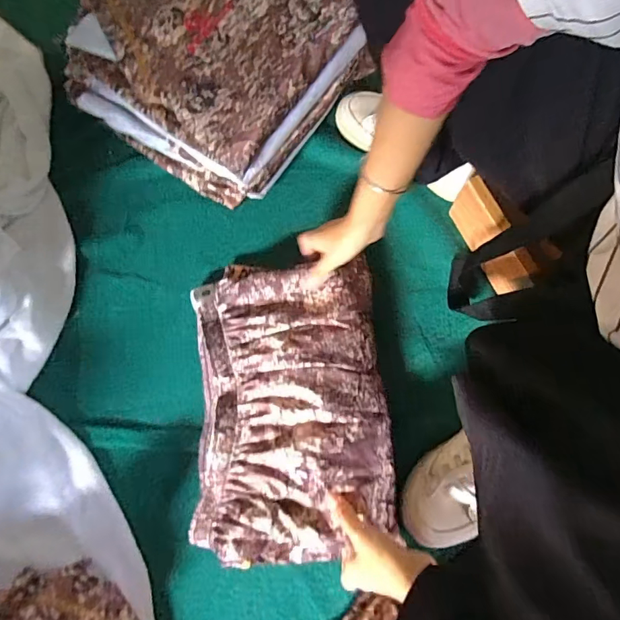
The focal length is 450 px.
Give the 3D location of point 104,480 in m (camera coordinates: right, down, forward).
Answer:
(-0.245, 0.197, 0.591)

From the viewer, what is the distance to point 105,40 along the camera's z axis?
608mm

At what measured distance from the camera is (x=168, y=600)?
56.7 centimetres

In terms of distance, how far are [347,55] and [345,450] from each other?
508 mm

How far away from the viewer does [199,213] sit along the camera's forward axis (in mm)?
668

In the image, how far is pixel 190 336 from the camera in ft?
2.079

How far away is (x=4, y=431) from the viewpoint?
1.907 ft

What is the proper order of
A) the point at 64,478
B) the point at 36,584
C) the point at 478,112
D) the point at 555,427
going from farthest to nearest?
1. the point at 64,478
2. the point at 36,584
3. the point at 478,112
4. the point at 555,427

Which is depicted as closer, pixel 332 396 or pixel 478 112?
pixel 478 112

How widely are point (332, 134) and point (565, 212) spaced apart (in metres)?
0.394

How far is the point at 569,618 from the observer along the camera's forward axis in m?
0.187

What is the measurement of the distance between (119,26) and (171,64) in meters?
0.123

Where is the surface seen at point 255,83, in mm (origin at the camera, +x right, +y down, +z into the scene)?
(-70, -293, 542)

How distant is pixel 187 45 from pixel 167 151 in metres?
0.151

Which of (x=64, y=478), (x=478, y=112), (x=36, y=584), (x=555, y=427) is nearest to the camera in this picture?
(x=555, y=427)

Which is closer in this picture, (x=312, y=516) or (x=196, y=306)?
(x=312, y=516)

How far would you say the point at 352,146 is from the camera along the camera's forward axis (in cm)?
66.8

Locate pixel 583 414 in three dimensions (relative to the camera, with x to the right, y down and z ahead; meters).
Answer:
(0.147, 0.053, 0.246)

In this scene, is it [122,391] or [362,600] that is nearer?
[362,600]

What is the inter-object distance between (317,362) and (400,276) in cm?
18.3

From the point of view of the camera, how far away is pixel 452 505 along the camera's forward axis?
1.756 ft

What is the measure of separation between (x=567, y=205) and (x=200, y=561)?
1.801 ft

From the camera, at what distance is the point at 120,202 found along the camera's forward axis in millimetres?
664
